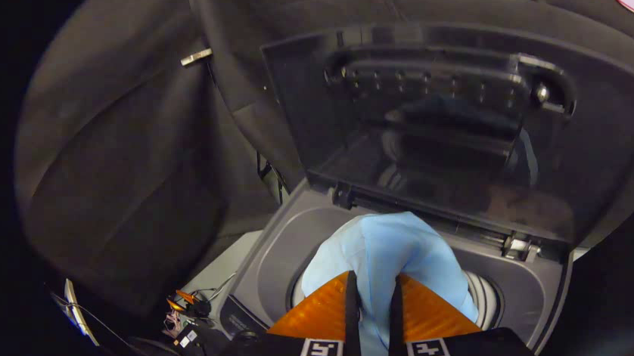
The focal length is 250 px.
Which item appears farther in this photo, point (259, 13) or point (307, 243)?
point (259, 13)

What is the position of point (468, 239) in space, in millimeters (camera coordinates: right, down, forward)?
(173, 85, 243)

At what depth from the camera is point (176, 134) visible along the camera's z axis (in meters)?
0.773

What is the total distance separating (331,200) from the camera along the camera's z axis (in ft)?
1.119

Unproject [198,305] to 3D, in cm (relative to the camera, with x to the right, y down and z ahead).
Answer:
(-56.9, 62.4, 86.3)

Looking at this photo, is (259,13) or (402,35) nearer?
(402,35)

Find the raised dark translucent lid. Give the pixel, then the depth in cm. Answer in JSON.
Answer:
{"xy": [461, 121], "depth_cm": 15.9}

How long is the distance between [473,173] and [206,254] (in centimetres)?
121.0

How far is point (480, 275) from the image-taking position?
0.845 feet

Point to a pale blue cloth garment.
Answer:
(382,257)

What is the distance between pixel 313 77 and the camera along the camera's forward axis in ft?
0.723

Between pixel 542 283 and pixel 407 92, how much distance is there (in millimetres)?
273

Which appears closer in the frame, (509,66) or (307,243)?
(509,66)

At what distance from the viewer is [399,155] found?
0.761ft

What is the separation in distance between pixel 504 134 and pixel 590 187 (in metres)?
0.105

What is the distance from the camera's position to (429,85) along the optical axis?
15.3 centimetres

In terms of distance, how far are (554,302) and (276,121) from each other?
0.920 m

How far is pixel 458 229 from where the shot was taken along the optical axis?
0.251m

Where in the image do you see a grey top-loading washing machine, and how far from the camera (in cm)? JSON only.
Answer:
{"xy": [280, 257], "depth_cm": 32.7}

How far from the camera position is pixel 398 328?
0.078m
